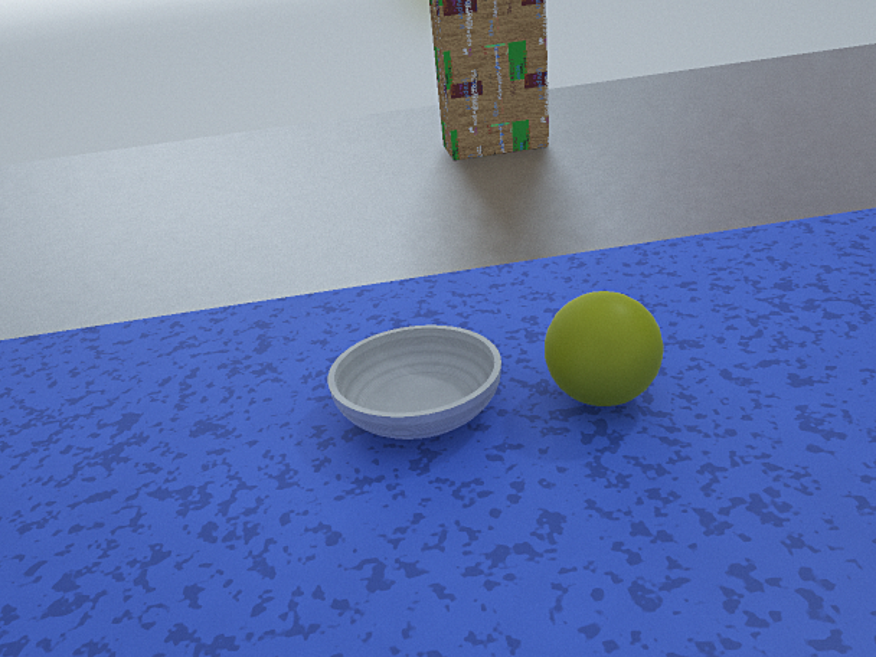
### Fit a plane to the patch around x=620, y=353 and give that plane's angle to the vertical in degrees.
25 deg

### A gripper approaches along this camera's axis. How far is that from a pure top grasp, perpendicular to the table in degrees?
62 deg

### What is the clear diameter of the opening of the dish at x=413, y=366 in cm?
8.2 centimetres

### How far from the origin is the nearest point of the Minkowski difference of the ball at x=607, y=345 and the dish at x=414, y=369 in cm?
2.2 centimetres

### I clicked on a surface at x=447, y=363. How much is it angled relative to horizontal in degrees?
44 deg

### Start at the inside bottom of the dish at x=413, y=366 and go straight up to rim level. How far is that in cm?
2.2 centimetres

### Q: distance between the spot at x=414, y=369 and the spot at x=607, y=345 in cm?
11.8 centimetres

